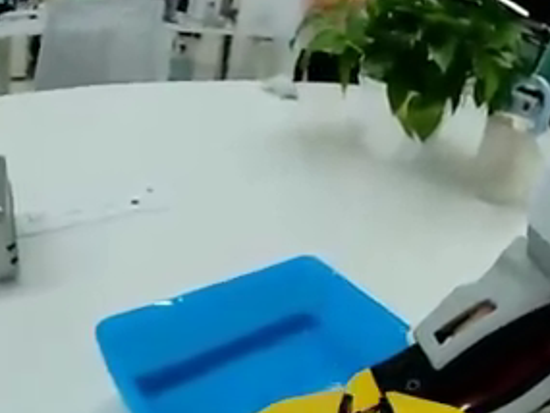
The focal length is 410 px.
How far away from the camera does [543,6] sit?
153.0 centimetres

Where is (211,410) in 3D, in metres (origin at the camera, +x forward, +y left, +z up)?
(0.231, 0.045, -0.125)

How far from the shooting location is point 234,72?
366.2 centimetres

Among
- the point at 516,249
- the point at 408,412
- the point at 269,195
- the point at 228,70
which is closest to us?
the point at 408,412

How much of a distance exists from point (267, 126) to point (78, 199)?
1.337 ft

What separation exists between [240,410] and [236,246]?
190 millimetres

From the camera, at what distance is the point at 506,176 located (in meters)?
0.561

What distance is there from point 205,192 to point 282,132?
11.49 inches

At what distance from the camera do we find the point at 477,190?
23.84 inches

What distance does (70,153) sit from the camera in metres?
0.540

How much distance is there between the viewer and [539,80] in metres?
0.595

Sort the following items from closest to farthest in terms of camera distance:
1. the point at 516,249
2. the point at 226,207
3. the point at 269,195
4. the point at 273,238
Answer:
the point at 516,249, the point at 273,238, the point at 226,207, the point at 269,195

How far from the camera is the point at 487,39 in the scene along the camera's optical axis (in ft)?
1.729

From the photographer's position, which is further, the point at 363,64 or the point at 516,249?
the point at 363,64

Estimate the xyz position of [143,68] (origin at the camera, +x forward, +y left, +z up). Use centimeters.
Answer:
(151.7, 54.9, 53.6)

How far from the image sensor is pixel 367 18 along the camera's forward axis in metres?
0.609

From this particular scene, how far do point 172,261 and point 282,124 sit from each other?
473 millimetres

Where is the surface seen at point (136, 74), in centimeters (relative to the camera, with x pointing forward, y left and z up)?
(149.8, 57.3, 50.7)

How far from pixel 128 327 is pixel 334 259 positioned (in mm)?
230

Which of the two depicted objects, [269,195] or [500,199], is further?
[500,199]

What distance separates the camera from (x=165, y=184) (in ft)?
1.624

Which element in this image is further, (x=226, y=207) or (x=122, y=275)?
(x=226, y=207)

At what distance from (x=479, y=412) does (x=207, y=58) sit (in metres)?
4.066
